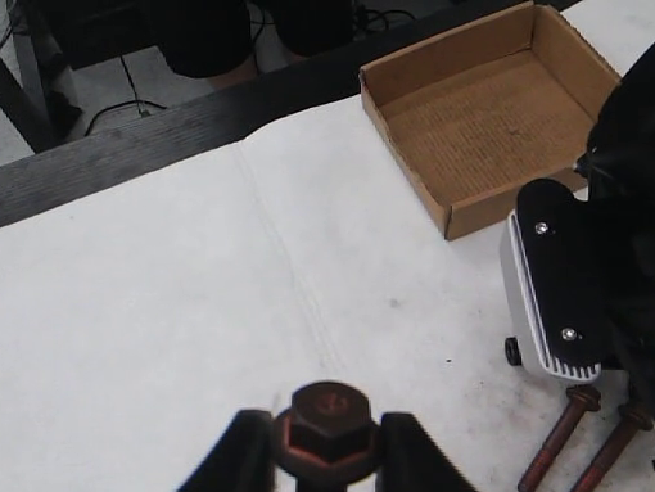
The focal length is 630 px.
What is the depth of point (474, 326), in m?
0.410
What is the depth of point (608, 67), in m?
0.461
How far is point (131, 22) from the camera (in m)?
1.615
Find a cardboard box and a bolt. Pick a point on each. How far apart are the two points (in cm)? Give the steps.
Cardboard box: at (483, 122), depth ≈ 49.7 cm
Bolt: at (330, 412), depth ≈ 10.5 cm
Difference across the image ≈ 19.6 cm
Depth difference = 49.7 − 10.5 = 39.2 cm
Distance = √(difference across the image² + depth difference²) = √(19.6² + 39.2²) = 43.8 cm
